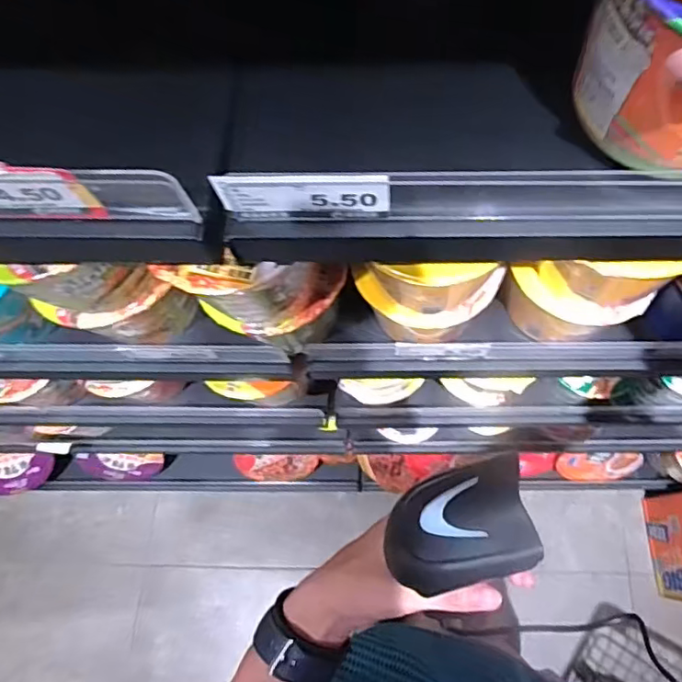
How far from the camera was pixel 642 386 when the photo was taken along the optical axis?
76.1 cm

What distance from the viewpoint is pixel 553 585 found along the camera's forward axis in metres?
1.37

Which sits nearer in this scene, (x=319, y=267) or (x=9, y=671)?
(x=319, y=267)

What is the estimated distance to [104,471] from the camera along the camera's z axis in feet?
4.44

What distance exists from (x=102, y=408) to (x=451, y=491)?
0.70 metres

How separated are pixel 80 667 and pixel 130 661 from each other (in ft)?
0.38

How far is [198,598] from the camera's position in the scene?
140.0cm

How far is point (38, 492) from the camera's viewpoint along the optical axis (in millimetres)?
1465

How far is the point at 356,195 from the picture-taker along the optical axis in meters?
0.30

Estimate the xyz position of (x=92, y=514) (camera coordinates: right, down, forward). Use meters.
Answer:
(-0.606, 0.425, 1.520)

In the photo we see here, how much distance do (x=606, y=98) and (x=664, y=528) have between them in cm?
129.0

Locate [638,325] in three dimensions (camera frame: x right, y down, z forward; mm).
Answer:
(308, -16, 548)

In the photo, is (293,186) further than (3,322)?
No

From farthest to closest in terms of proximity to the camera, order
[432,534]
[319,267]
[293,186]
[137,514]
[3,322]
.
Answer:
[137,514] > [3,322] > [319,267] > [432,534] > [293,186]

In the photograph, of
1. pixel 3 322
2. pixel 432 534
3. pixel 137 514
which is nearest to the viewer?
pixel 432 534

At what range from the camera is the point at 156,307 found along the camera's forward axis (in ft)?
1.71

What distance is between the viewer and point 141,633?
1402 mm

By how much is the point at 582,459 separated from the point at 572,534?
0.31 metres

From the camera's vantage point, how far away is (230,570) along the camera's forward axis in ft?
4.62

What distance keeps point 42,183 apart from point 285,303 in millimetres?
209

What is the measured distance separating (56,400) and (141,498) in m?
0.73

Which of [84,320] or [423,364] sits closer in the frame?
[84,320]

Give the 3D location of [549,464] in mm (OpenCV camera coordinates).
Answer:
(479, 280, 1255)
